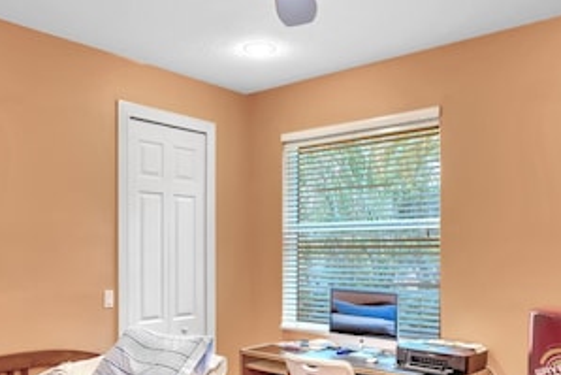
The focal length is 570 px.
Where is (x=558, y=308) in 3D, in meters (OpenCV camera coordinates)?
(1.49, 0.66, 3.10)

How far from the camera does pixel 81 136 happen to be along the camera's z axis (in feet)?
11.7

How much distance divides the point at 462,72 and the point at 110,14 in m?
2.10

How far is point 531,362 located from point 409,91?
1.89 meters

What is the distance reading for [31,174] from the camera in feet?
10.8

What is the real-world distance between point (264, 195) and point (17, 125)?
2.00 m

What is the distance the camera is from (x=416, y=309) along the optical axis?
3751 millimetres

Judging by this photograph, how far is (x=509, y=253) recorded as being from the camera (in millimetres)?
3383

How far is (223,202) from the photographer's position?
4.52m

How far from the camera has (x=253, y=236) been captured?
15.5ft

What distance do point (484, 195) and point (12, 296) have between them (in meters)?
2.83

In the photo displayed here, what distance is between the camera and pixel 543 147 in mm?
3340

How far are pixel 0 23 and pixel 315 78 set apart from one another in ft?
7.06

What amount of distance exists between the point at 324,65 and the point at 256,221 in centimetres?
135

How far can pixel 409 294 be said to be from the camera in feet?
12.4

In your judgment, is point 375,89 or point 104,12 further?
point 375,89

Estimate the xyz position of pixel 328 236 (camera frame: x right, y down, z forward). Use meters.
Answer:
(0.35, 0.38, 4.26)

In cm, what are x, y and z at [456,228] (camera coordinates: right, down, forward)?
(109, 27, 361)

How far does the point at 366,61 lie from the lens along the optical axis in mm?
4051

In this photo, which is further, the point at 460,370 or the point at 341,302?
the point at 341,302

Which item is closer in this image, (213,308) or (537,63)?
(537,63)
